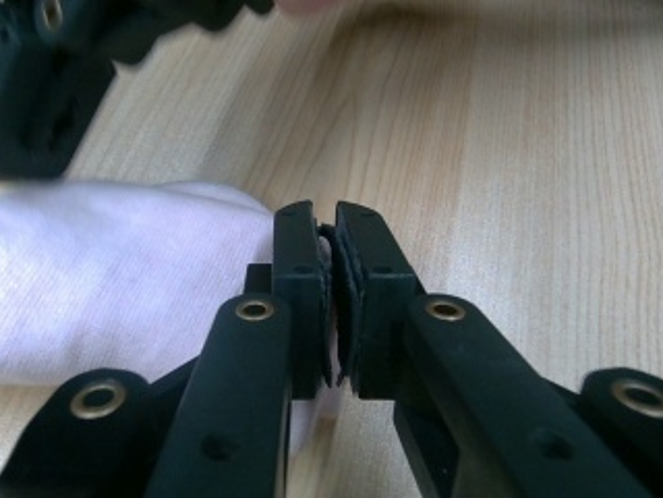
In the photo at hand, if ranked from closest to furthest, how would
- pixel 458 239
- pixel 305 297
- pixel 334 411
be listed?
pixel 305 297 → pixel 334 411 → pixel 458 239

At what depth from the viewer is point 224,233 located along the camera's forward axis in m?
0.09

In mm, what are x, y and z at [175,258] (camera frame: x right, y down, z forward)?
(-34, 2, 94)

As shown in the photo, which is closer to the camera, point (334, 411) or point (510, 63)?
point (334, 411)

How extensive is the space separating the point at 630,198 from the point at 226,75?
0.13 meters

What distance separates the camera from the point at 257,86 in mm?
154

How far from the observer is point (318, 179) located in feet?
0.45

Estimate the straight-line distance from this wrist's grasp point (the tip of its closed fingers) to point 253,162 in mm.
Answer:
46

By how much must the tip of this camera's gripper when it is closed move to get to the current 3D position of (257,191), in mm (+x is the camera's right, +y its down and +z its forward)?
(-22, -19, 22)

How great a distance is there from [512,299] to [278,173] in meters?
0.07

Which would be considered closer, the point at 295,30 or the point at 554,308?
the point at 554,308

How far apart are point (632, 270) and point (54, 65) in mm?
148

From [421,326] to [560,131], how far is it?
117 mm

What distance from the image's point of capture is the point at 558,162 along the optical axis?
144 millimetres

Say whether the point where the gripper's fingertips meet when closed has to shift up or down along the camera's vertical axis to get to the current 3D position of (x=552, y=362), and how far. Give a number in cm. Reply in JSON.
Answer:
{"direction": "down", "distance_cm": 2.6}

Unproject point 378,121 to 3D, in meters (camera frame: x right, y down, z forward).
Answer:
(0.015, -0.042, 0.149)

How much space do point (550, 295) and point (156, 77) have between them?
0.14m

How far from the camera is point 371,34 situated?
0.554ft

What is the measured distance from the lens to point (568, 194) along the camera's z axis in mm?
139

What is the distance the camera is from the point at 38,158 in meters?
0.09

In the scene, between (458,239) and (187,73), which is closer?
(458,239)

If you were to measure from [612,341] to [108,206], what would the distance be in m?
0.13

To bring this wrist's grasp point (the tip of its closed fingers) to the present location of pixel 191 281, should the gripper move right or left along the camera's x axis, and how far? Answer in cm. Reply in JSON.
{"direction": "left", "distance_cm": 2.9}

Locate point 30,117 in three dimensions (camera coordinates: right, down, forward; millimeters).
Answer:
(-62, -27, 87)

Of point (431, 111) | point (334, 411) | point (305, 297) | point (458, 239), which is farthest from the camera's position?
point (431, 111)

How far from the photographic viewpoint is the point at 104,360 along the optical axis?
0.08 m

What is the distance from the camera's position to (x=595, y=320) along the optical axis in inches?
4.75
